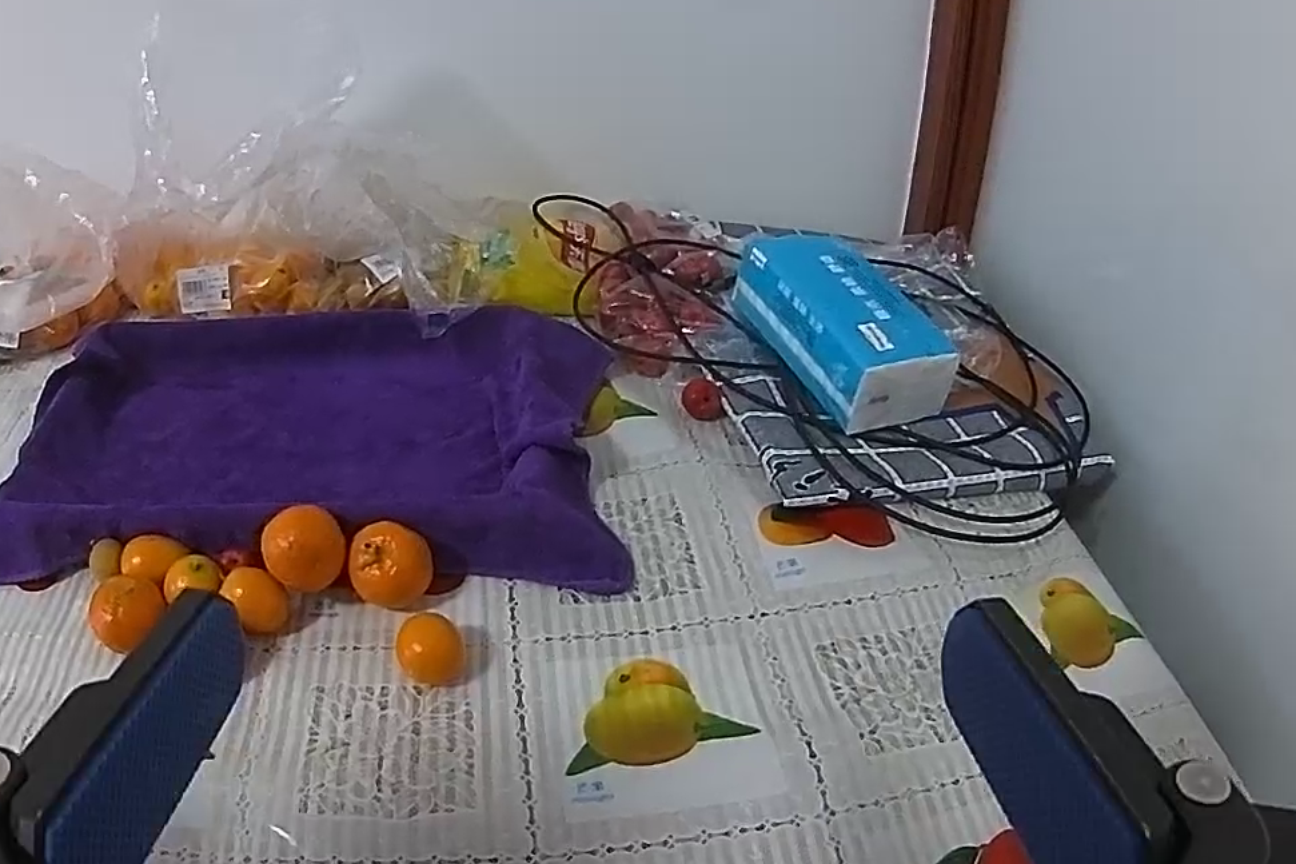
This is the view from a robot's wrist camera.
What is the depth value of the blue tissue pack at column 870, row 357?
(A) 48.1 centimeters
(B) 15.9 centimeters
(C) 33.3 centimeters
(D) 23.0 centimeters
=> A
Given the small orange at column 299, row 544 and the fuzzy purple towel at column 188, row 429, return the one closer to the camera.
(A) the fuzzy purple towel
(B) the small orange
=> B
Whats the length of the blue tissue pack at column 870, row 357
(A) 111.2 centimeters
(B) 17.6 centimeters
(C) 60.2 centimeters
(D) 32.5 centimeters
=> B
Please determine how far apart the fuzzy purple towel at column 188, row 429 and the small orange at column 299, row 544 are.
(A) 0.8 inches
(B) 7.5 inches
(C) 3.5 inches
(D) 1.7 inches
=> B
